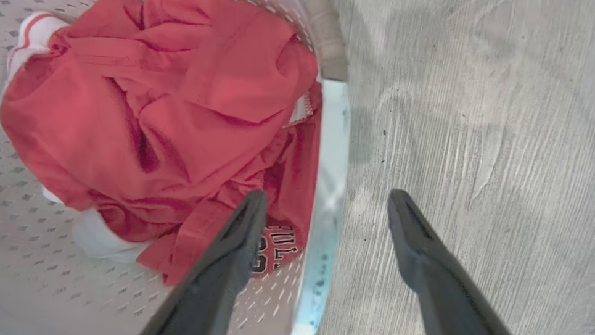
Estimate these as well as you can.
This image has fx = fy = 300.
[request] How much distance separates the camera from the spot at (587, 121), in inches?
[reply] The range from the camera to the spot at (587, 121) is 9.2 inches.
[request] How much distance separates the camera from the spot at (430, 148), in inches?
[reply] The range from the camera to the spot at (430, 148) is 10.4 inches.
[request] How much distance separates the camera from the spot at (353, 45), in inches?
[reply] The range from the camera to the spot at (353, 45) is 10.2 inches.
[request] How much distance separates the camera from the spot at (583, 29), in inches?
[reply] The range from the camera to the spot at (583, 29) is 8.6 inches.
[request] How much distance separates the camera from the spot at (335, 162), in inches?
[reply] The range from the camera to the spot at (335, 162) is 4.8 inches.
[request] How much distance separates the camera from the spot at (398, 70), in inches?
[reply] The range from the camera to the spot at (398, 70) is 10.1 inches.
